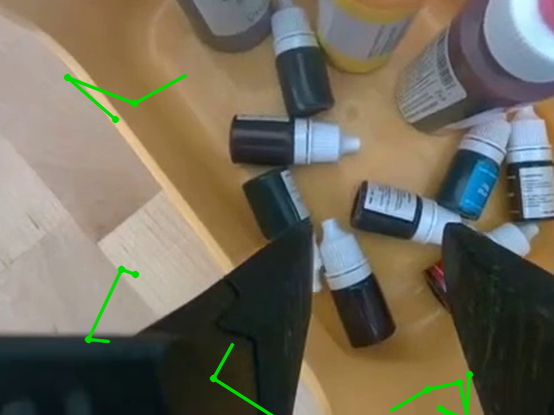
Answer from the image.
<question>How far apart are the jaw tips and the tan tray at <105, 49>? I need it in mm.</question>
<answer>126</answer>
